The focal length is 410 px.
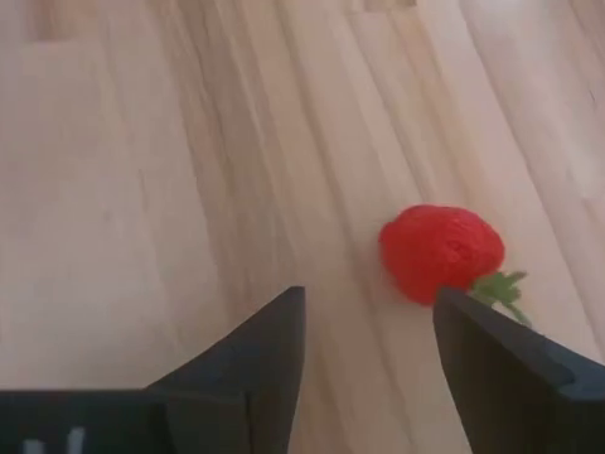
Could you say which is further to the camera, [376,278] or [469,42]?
[469,42]

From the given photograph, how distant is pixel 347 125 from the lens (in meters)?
0.170

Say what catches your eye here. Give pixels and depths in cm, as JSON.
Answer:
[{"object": "red strawberry", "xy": [437, 252], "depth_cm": 13.4}]

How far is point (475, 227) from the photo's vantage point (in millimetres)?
135

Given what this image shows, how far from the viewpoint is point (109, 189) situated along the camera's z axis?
0.149 meters

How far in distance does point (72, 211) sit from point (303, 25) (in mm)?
117

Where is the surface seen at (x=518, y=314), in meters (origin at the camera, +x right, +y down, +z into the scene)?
(0.089, 0.036, 0.160)

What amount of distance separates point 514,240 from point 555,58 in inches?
4.02

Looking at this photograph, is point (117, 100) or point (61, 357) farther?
point (117, 100)

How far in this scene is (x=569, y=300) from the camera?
0.167 meters

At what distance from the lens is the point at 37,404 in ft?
0.118

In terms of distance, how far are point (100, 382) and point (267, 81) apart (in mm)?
125

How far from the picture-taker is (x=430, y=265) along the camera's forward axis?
135 mm

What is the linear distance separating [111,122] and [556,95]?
20.0 centimetres

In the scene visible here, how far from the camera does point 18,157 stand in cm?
14.7

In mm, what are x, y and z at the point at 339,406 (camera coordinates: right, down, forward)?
(14, 64, 144)

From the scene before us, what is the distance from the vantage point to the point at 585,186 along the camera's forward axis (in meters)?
0.182
